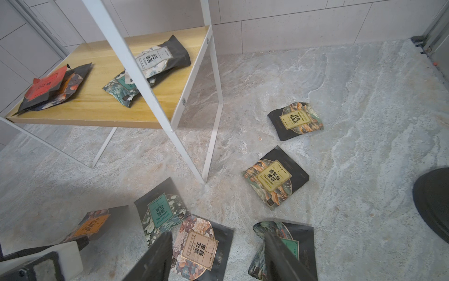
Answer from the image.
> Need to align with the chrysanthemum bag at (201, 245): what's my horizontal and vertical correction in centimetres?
Left: 2.6 cm, down: 14.9 cm
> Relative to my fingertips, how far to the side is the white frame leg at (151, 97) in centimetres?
Left: 5.8 cm
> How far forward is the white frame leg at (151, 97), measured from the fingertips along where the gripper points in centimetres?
7.6 cm
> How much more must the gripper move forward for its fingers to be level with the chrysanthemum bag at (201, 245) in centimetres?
9.6 cm
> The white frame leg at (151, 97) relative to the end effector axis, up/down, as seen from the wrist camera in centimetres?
Up: 6.5 cm
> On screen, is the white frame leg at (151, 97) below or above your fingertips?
Above
